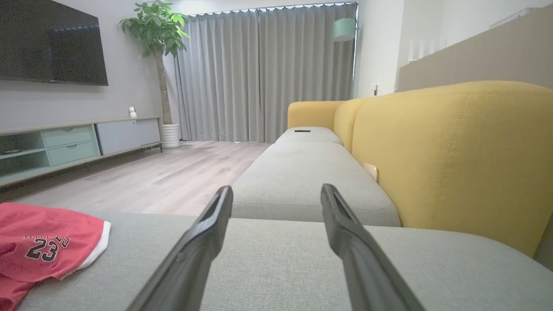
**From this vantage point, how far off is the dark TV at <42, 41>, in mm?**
1843 millimetres

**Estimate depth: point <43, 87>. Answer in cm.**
191.9 centimetres

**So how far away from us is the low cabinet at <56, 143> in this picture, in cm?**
172.7 centimetres

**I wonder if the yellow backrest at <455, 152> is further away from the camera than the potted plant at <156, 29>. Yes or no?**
No

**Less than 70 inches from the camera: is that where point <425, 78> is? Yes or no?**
Yes

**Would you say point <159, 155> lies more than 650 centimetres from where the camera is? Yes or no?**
No

